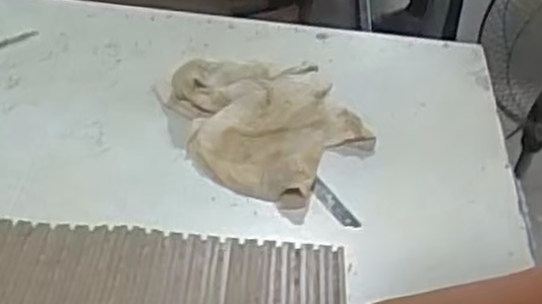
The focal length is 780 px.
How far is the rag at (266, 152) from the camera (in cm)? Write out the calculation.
Edge pixels: (183, 141), (375, 141)
True size: about 21.1 cm
Apparent size = 375 - 183 = 192 px
Depth = focal length * true size / apparent size = 780 * 21.1 / 192 = 85.7 cm
